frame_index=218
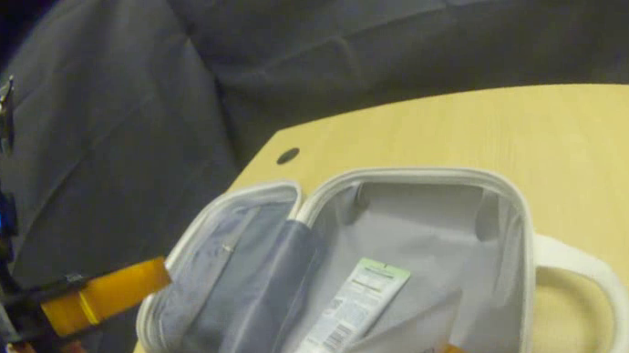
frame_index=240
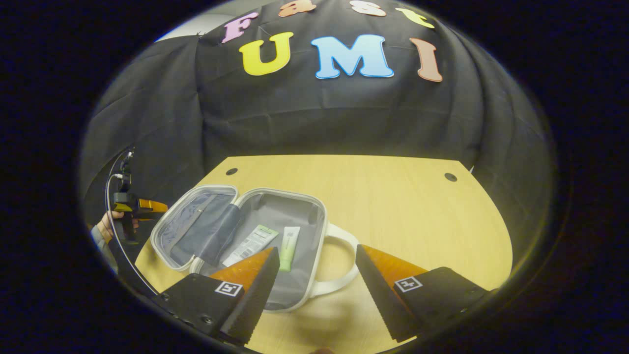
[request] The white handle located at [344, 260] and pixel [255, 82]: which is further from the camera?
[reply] Pixel [255, 82] is the farther one.
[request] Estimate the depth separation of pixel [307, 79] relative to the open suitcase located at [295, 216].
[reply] By about 23.3 centimetres.
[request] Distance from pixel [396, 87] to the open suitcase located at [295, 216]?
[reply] Roughly 72.7 centimetres in a straight line.
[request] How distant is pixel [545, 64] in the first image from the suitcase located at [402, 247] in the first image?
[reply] I get 58.1 centimetres.
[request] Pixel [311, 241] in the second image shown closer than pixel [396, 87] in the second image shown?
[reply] yes
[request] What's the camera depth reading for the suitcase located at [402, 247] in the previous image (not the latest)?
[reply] The depth is 26.5 centimetres.
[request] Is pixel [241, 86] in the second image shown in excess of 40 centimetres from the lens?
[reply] yes
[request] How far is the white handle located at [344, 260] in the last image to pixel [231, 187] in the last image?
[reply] Approximately 33.1 centimetres.
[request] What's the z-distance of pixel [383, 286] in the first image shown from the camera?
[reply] Somewhere near 22.9 centimetres.
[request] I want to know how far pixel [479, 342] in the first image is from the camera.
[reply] Looks like 15.1 centimetres.
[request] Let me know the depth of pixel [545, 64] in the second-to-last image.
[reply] 45.2 centimetres.
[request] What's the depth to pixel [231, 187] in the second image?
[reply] Estimated at 36.9 centimetres.
